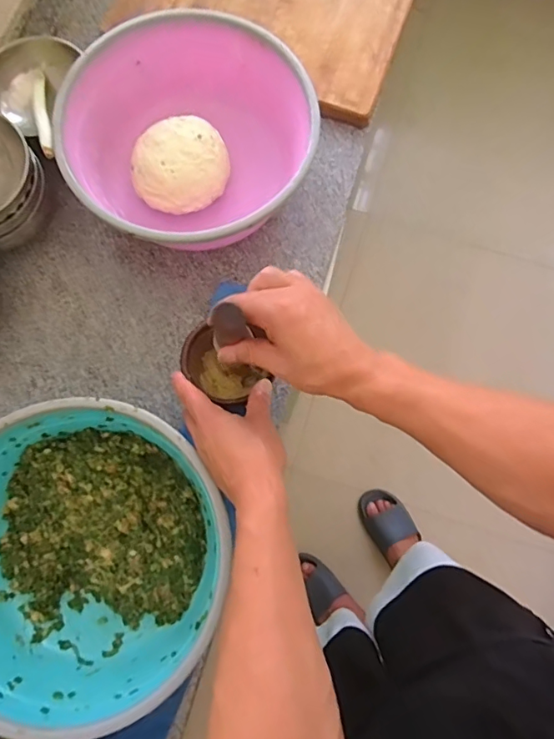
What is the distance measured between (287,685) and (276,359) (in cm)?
23.0

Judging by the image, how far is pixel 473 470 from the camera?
0.38 metres

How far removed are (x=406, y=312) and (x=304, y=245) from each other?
1.03m

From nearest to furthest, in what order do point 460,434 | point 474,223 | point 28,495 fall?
point 460,434 < point 28,495 < point 474,223

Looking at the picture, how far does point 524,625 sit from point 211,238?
0.58 metres

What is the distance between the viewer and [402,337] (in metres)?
1.63

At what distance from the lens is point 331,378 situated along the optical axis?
1.326 feet

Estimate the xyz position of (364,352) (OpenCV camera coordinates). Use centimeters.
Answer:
(7.3, -1.4, 42.5)

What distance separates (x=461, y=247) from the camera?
1.53 m

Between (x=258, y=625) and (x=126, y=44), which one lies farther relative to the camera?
(x=126, y=44)

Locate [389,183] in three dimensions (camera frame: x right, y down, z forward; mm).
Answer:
(345, -570, 1553)

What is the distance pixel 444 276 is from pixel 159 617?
133.3cm

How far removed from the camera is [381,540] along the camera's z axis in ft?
4.32

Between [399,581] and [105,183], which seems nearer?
[105,183]

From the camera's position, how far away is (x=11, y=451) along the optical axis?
1.746 ft

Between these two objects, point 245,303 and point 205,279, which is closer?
point 245,303

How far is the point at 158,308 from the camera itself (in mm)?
636

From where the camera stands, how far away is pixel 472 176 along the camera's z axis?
1548 millimetres

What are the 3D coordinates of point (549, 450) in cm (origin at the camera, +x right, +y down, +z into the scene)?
(18.9, 5.7, 35.1)

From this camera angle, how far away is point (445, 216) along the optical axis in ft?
5.02

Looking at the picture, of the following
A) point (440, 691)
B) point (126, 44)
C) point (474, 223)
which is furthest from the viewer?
point (474, 223)

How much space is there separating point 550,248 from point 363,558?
104.0 centimetres

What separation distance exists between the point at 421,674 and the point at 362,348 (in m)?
0.37
